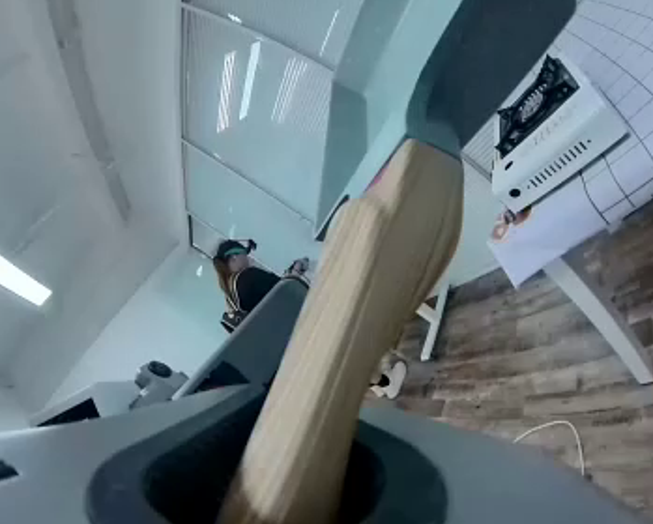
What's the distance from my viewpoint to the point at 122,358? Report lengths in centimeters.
273.8cm
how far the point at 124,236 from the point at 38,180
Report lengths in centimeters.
161.1cm
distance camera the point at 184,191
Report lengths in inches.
101.7in
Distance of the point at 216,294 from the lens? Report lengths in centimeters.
352.3cm
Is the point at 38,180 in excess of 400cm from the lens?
Nope
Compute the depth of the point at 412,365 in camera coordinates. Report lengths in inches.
69.7in
